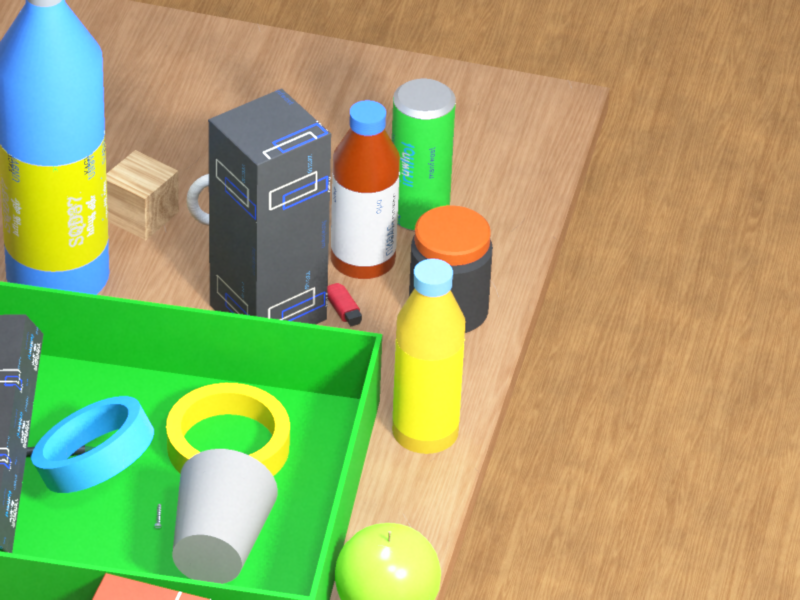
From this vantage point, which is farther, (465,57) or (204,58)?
(465,57)

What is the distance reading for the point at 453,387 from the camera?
2776mm

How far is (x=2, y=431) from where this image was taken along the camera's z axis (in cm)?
268.5

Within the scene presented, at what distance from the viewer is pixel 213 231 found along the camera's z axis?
9.431 ft

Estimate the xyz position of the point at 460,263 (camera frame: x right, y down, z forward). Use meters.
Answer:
(0.050, -0.030, 2.862)

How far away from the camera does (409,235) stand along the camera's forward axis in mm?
3014

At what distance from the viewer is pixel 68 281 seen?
2914 millimetres

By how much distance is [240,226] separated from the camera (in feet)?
9.28

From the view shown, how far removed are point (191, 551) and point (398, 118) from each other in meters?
0.47

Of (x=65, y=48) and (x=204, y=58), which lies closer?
(x=65, y=48)

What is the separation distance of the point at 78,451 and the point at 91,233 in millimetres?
206

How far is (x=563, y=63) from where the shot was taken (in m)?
4.20

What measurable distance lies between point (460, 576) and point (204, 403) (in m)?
0.80

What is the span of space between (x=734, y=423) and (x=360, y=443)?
3.481 feet

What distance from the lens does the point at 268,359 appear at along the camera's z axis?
284.3 centimetres

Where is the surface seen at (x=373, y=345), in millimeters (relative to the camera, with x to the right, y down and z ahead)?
(-21, 37, 2813)

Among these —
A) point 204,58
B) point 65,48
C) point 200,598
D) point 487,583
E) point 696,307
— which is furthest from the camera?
point 696,307
